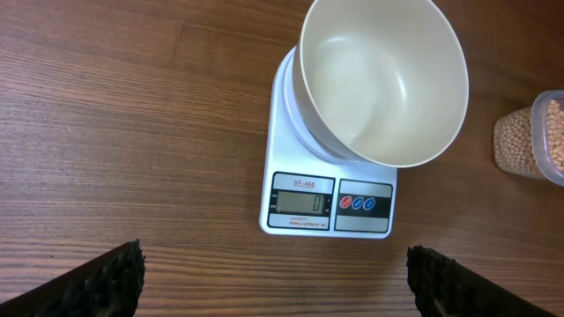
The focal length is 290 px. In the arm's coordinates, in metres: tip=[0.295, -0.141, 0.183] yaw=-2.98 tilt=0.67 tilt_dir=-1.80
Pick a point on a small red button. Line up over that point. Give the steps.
Small red button: pixel (347, 199)
Spot straight below the gripper: (222, 222)
Error right in the picture ≈ 0.127 m
Error up in the picture ≈ 0.024 m
Picture right, in the arm's axes = (cos(yaw), sin(yaw)) = (cos(-2.98), sin(-2.98)) = (-0.987, -0.161)
Picture up, in the arm's axes = (-sin(yaw), cos(yaw)) = (0.161, -0.987)
Move = error right * picture right + error up * picture up = 0.127 * (-0.987, -0.161) + 0.024 * (0.161, -0.987) = (-0.121, -0.044) m
New position = tip + move = (0.295, -0.141) + (-0.121, -0.044) = (0.174, -0.185) m
Length of the move = sqrt((-0.121)^2 + (-0.044)^2) = 0.129 m
Lined up to begin with (within 0.02 m)? 0.129 >= 0.02, so no
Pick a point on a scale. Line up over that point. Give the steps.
Scale: pixel (328, 192)
Spot straight below the gripper: (222, 222)
Error right in the picture ≈ 0.104 m
Error up in the picture ≈ 0.031 m
Picture right, in the arm's axes = (cos(yaw), sin(yaw)) = (cos(-2.98), sin(-2.98)) = (-0.987, -0.161)
Picture up, in the arm's axes = (-sin(yaw), cos(yaw)) = (0.161, -0.987)
Move = error right * picture right + error up * picture up = 0.104 * (-0.987, -0.161) + 0.031 * (0.161, -0.987) = (-0.098, -0.047) m
New position = tip + move = (0.295, -0.141) + (-0.098, -0.047) = (0.197, -0.188) m
Length of the move = sqrt((-0.098)^2 + (-0.047)^2) = 0.109 m
Lined up to begin with (within 0.02 m)? 0.109 >= 0.02, so no
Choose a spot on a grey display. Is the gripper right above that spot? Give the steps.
Grey display: pixel (294, 202)
Spot straight below the gripper: (222, 222)
Error right in the picture ≈ 0.068 m
Error up in the picture ≈ 0.020 m
Picture right, in the arm's axes = (cos(yaw), sin(yaw)) = (cos(-2.98), sin(-2.98)) = (-0.987, -0.161)
Picture up, in the arm's axes = (-sin(yaw), cos(yaw)) = (0.161, -0.987)
Move = error right * picture right + error up * picture up = 0.068 * (-0.987, -0.161) + 0.020 * (0.161, -0.987) = (-0.064, -0.031) m
New position = tip + move = (0.295, -0.141) + (-0.064, -0.031) = (0.231, -0.172) m
Length of the move = sqrt((-0.064)^2 + (-0.031)^2) = 0.071 m
Lined up (within 0.02 m)? 0.071 >= 0.02, so no
